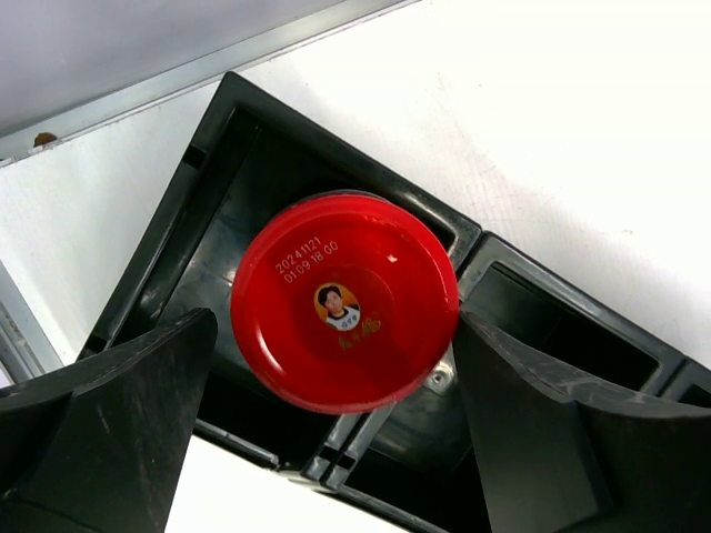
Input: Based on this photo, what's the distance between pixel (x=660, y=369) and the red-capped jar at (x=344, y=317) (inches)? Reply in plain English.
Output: The Euclidean distance from pixel (x=660, y=369) to the red-capped jar at (x=344, y=317) measures 6.8 in.
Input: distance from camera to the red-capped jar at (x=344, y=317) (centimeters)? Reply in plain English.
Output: Looking through the camera, the red-capped jar at (x=344, y=317) is about 12.1 cm away.
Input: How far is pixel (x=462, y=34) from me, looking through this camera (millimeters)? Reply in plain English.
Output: Pixel (x=462, y=34) appears at a camera distance of 237 mm.
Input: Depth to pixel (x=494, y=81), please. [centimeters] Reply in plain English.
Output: In this image, the depth of pixel (x=494, y=81) is roughly 24.4 cm.
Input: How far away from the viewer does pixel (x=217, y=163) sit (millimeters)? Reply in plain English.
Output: Pixel (x=217, y=163) sits 180 mm from the camera.
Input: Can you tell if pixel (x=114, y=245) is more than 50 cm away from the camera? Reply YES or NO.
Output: NO.
